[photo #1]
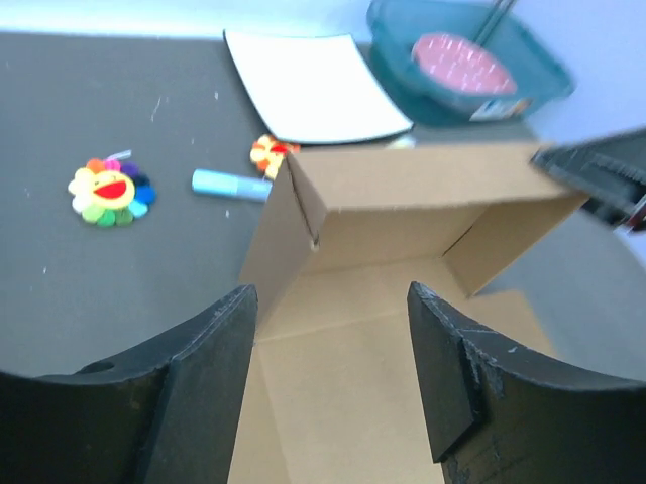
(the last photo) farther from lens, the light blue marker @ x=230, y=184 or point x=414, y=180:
The light blue marker @ x=230, y=184.
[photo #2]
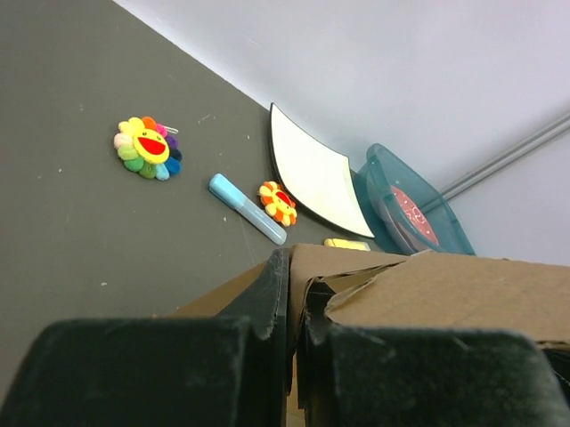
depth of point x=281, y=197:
47.3 cm.
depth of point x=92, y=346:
3.3 cm.
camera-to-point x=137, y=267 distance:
29.2 cm.
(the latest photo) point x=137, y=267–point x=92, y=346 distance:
28.3 cm.
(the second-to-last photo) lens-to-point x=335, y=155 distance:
23.8 cm.
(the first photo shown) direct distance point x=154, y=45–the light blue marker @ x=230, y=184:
26.0 cm.
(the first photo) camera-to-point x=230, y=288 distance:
37.4 cm.
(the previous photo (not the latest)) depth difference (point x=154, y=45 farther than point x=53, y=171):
14.1 cm.
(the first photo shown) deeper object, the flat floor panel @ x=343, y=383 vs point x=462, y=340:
The flat floor panel @ x=343, y=383.
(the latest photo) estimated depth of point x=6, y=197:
24.9 cm.
